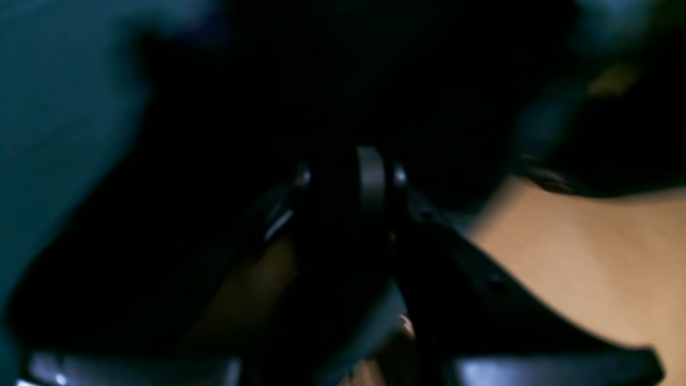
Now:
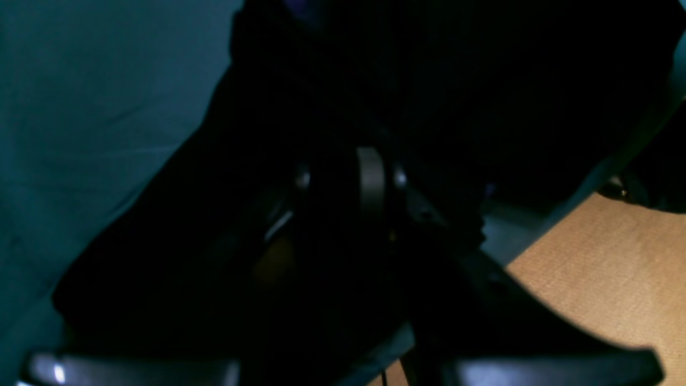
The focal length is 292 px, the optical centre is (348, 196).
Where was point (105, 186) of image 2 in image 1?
[14, 229]
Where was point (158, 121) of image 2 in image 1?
[71, 154]
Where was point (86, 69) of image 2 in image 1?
out of view
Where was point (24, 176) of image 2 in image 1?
out of view
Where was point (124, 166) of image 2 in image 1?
[34, 205]
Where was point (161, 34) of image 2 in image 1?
[68, 64]
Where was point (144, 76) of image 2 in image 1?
[53, 108]
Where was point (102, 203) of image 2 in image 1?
[12, 248]
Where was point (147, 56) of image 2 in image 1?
[54, 87]
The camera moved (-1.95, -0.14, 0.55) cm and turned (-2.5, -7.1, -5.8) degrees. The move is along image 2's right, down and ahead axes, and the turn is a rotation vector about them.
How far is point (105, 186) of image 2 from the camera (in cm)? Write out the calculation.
In image 1: (14, 229)
Lens distortion: too large to triangulate
Depth ≈ 18.3 cm
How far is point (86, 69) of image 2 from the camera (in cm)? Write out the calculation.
In image 1: out of view, so can't triangulate
Depth ≈ 18.7 cm
